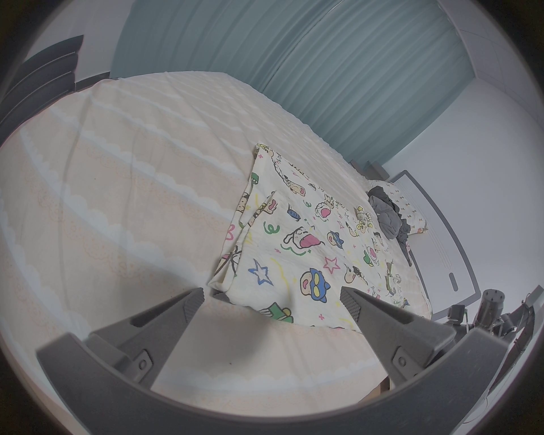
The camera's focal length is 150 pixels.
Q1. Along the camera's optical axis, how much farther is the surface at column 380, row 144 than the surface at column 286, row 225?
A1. 1213 mm

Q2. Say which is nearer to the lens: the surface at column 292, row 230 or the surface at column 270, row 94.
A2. the surface at column 292, row 230

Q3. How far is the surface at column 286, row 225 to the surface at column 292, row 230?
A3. 11 mm

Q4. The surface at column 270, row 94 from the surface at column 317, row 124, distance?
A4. 529 mm

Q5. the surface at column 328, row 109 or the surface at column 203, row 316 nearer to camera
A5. the surface at column 203, row 316

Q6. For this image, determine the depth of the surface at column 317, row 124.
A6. 1260 mm

